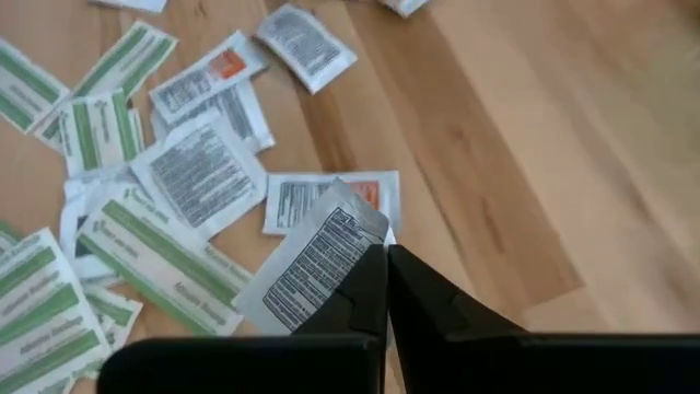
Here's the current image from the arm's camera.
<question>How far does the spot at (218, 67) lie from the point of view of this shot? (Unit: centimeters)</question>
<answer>Approximately 19.8 cm.</answer>
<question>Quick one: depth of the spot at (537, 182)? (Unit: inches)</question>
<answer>6.4 in from the camera.</answer>
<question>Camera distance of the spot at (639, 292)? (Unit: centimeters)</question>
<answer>14.5 cm, roughly.</answer>
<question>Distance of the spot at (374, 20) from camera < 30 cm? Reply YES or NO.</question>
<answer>YES</answer>
